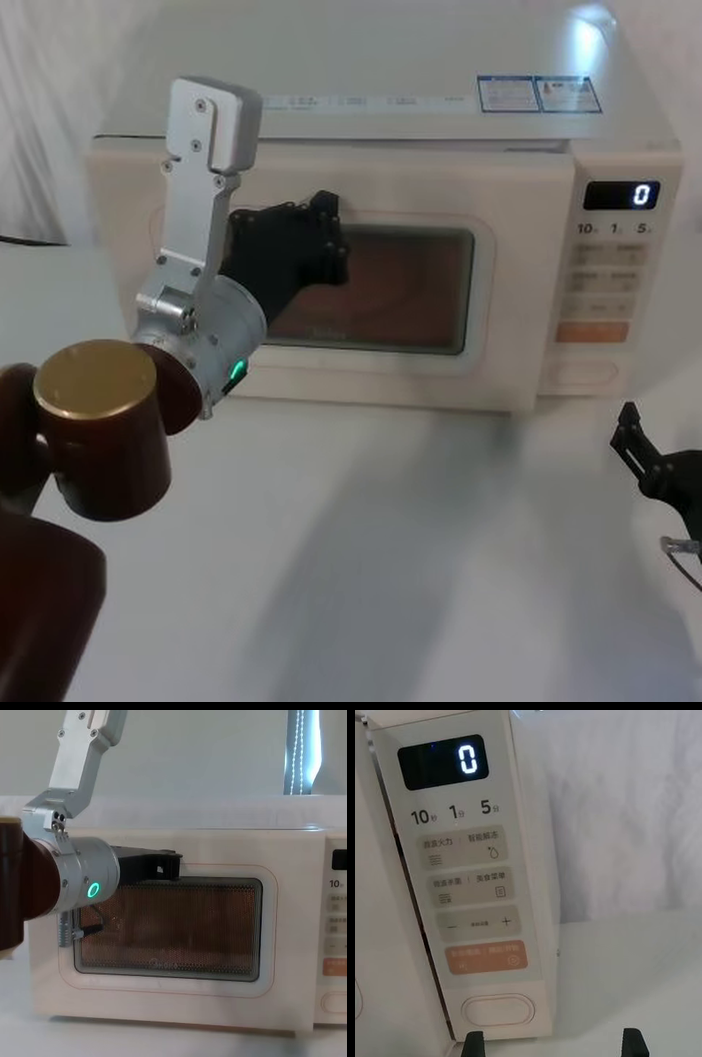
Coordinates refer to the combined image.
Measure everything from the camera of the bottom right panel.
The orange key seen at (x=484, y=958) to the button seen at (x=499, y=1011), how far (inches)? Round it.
Around 2 inches.
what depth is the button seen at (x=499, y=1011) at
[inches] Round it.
11 inches from the camera.
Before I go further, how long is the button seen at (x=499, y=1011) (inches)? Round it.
Around 2 inches long.
